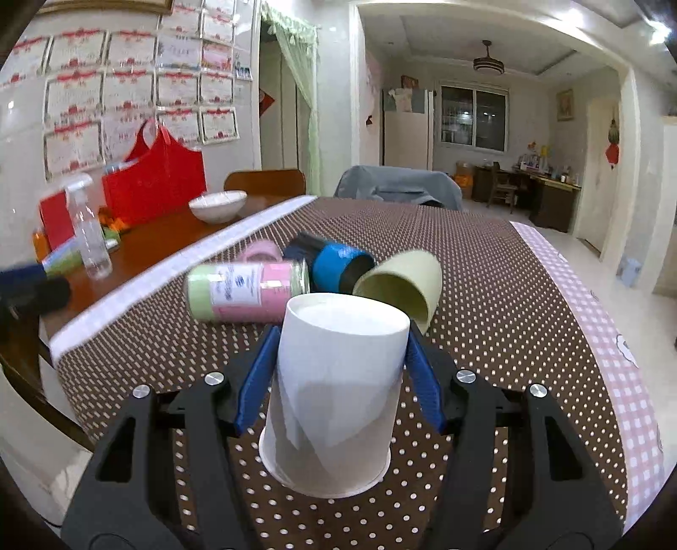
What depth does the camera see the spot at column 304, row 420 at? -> About 9.0 centimeters.
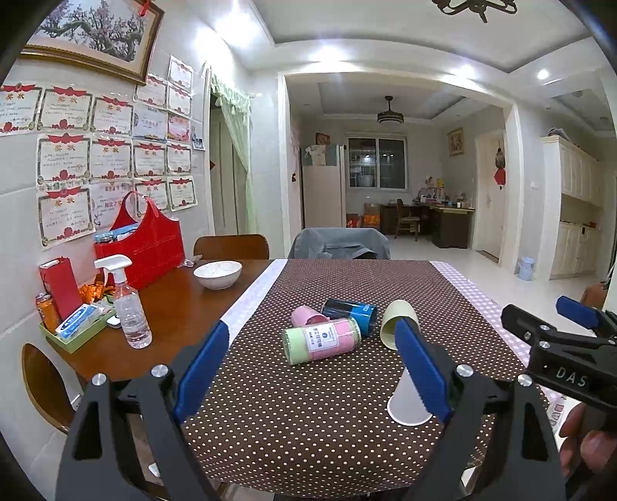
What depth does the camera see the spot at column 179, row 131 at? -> About 115.7 centimeters.
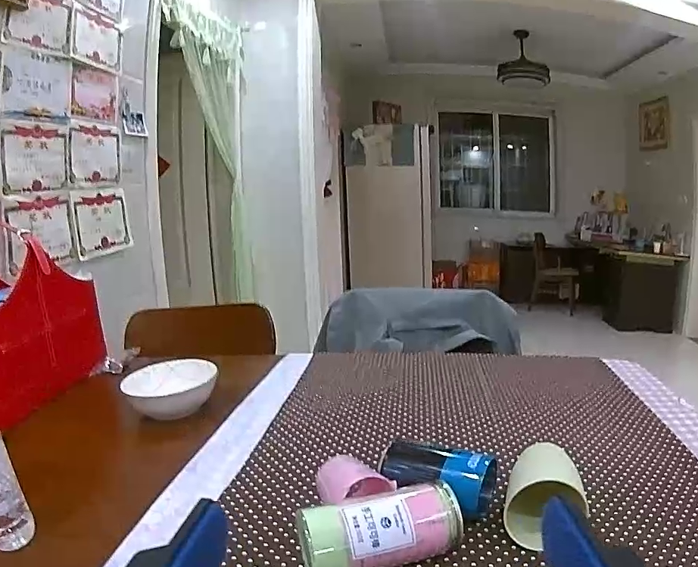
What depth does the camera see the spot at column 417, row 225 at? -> About 398.3 centimeters.
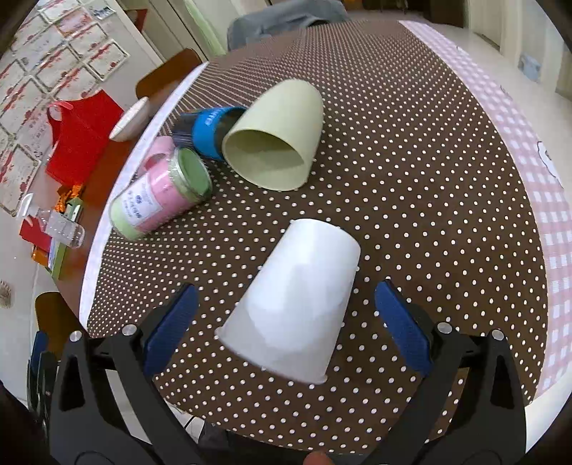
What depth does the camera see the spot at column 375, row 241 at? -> About 16.2 centimeters.
